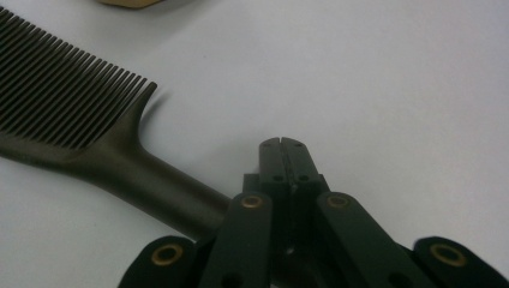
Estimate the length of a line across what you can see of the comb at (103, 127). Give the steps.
Physical span: about 4.9 cm
Opposite edges: (79, 178), (131, 73)
Apparent span = sqrt((131 - 79)^2 + (178 - 73)^2) = 117 px
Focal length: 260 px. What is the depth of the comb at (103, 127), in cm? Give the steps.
Depth = focal length * physical span / apparent span = 260 * 4.9 / 117 = 10.9 cm
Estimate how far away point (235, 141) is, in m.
0.115
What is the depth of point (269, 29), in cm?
14.0
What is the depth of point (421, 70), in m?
0.154
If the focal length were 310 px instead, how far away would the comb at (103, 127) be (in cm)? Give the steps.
Depth = focal length * physical span / apparent span = 310 * 4.9 / 117 = 13.0 cm
